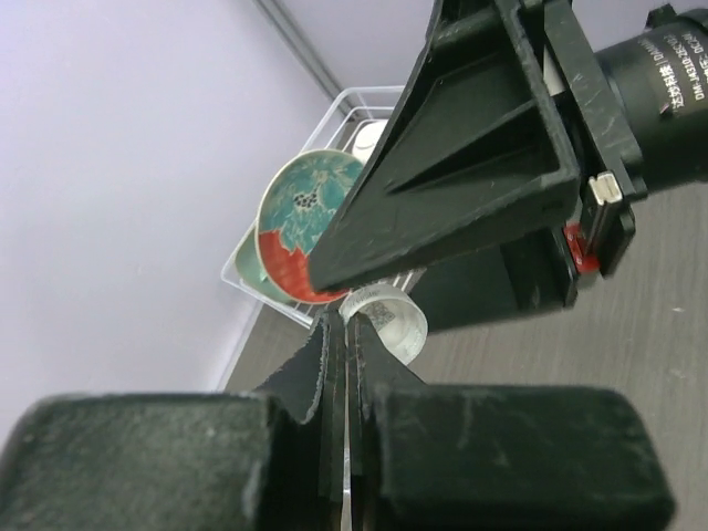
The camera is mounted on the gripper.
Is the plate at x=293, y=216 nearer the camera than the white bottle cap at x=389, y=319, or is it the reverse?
the white bottle cap
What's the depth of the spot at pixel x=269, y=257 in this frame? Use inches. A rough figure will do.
22 inches
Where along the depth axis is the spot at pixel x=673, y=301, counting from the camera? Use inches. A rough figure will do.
17 inches
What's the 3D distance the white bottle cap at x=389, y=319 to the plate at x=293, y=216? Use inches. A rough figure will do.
18 inches
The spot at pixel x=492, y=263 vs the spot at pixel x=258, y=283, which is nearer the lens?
the spot at pixel x=492, y=263
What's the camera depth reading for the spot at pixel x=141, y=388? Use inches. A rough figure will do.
26 inches
